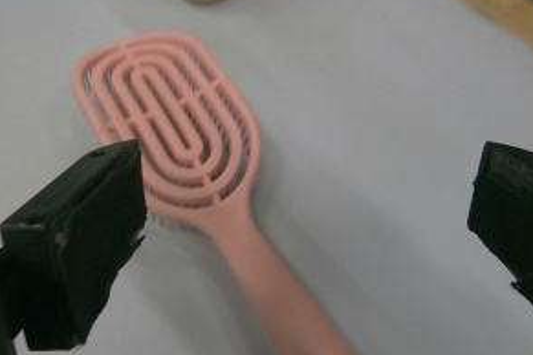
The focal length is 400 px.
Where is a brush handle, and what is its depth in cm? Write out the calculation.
Pixel: (303, 335)
Edges: (257, 313), (299, 281)
Size in pixels = √((299 - 257)² + (313 - 281)²) = 53 px
Real size ≈ 2.3 cm
Depth = focal length · real size / size in pixels = 400 · 2.3 / 53 = 17.4 cm
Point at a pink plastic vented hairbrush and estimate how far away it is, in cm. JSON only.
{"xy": [158, 96], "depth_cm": 20.9}
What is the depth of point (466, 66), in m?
0.296
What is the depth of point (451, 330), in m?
0.198
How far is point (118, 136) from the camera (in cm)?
19.6
